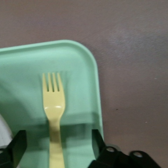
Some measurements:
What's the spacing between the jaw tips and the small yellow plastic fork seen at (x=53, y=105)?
~38 mm
